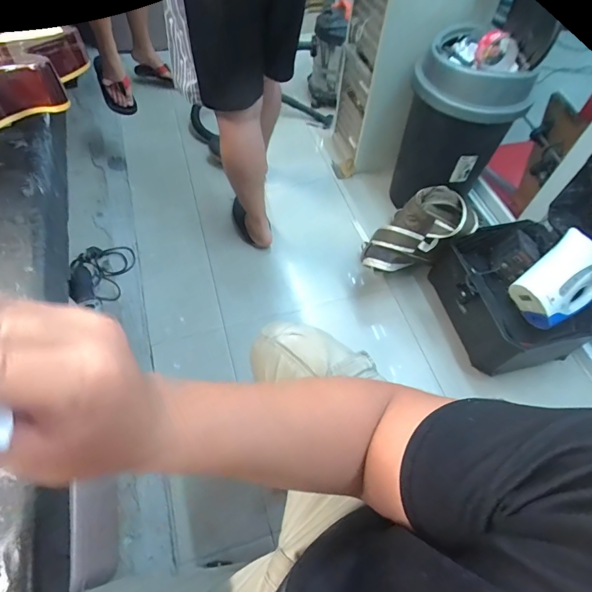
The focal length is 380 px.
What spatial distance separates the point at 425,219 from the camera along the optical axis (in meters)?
1.14

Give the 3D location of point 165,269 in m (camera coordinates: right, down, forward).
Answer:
(-0.471, -0.097, 1.370)

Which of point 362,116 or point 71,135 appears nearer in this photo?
point 362,116

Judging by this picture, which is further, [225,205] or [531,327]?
[225,205]

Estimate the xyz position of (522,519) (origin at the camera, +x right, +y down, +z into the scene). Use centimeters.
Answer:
(11.7, 11.6, 19.7)

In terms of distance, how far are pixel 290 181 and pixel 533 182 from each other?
3.241 ft

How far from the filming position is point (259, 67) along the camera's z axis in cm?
98.5

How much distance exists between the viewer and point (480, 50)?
3.866 ft

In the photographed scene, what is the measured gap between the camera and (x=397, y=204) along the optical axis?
1.62 m

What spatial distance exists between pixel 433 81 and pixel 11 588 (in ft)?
4.78

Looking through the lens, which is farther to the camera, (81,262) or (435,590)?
(81,262)

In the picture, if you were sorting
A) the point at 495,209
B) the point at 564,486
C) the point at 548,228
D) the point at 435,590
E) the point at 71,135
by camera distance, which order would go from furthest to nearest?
the point at 71,135, the point at 495,209, the point at 548,228, the point at 435,590, the point at 564,486

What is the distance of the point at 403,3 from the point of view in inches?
48.40

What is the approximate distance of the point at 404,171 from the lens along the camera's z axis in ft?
4.99

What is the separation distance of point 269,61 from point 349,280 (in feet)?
2.49

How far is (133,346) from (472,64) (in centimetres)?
138.6

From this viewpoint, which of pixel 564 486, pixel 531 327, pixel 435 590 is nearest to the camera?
pixel 564 486

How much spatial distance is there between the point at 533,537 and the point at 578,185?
132.0cm

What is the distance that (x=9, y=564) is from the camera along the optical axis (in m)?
0.31

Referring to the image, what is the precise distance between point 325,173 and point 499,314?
3.033ft

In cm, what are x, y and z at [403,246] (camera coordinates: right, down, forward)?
(32.9, -15.2, 117.2)

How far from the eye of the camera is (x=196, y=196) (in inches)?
62.61

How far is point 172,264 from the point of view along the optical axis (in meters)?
1.39
